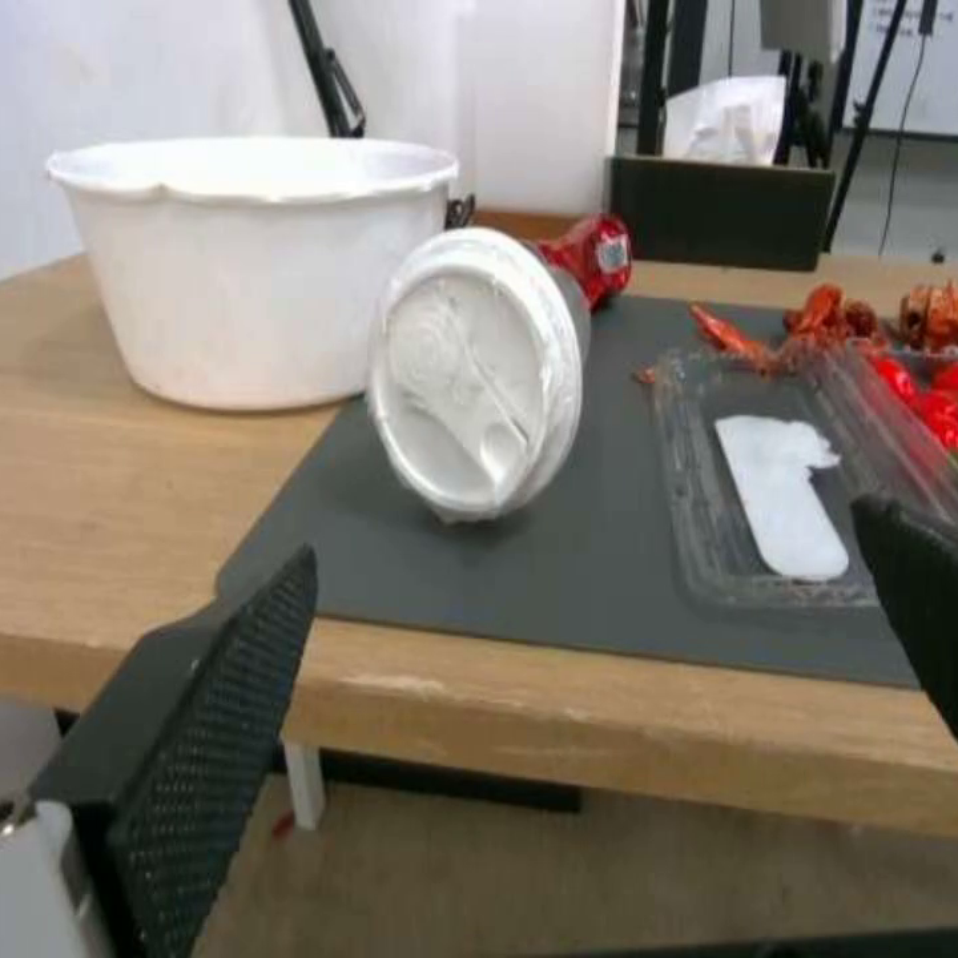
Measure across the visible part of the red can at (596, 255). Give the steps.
True size ≈ 5.8 cm
Opposite edges: (572, 228), (625, 287)
Size in the image = √((625 − 572)² + (287 − 228)²) = 79 px
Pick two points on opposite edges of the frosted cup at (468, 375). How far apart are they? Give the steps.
True size ≈ 8.4 cm
Opposite edges: (369, 364), (583, 388)
Size in the image = √((583 − 369)² + (388 − 364)²) = 215 px
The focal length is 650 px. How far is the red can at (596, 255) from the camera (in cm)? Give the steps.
Distance from the camera = focal length × true size ÷ size in the image = 650 × 5.8 ÷ 79 = 47.7 cm
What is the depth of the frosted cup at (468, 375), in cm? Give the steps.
Distance from the camera = focal length × true size ÷ size in the image = 650 × 8.4 ÷ 215 = 25.4 cm
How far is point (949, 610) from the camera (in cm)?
9.1
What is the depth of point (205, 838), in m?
0.081
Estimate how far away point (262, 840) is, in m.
1.034
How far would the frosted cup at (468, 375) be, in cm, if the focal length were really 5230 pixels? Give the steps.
Distance from the camera = focal length × true size ÷ size in the image = 5230 × 8.4 ÷ 215 = 204.3 cm
